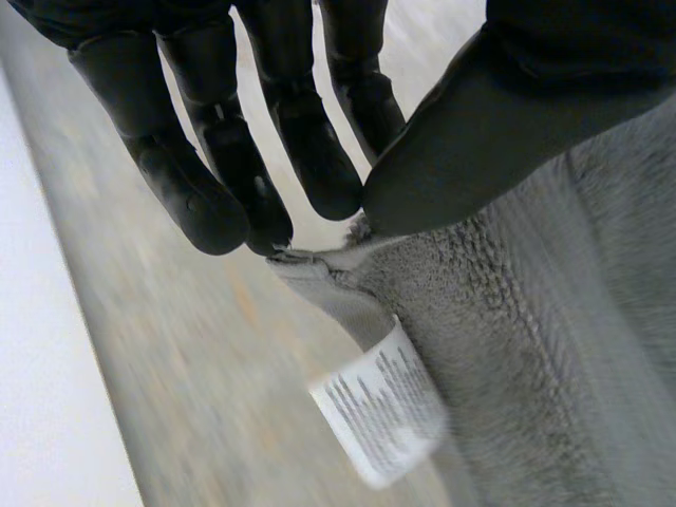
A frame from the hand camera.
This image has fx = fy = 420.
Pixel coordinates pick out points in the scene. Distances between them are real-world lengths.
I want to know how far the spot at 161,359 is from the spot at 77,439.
About 0.136 metres

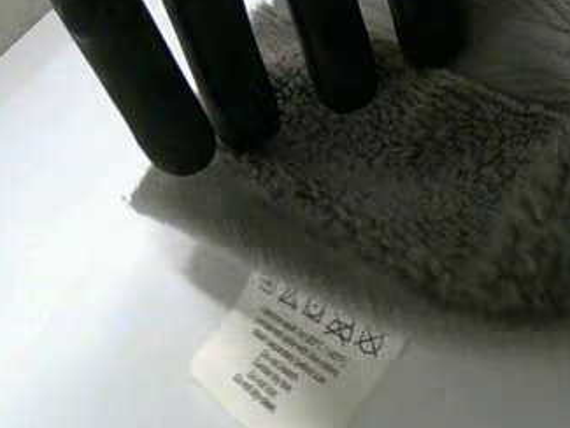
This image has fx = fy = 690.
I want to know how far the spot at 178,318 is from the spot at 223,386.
About 0.032 metres

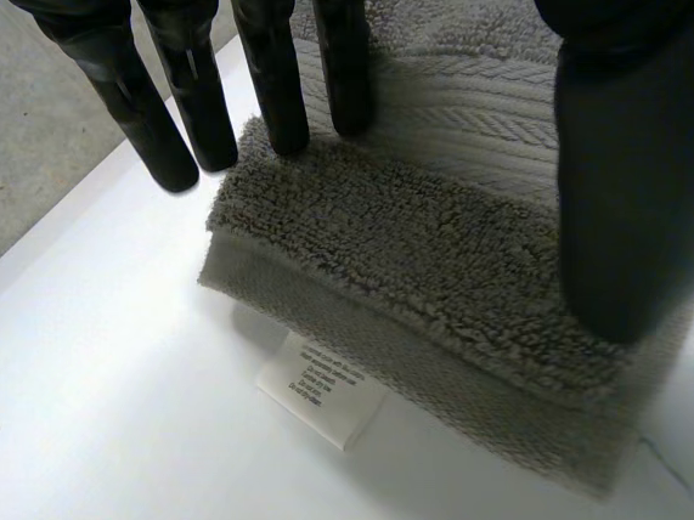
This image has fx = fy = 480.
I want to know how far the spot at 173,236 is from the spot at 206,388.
About 0.132 metres

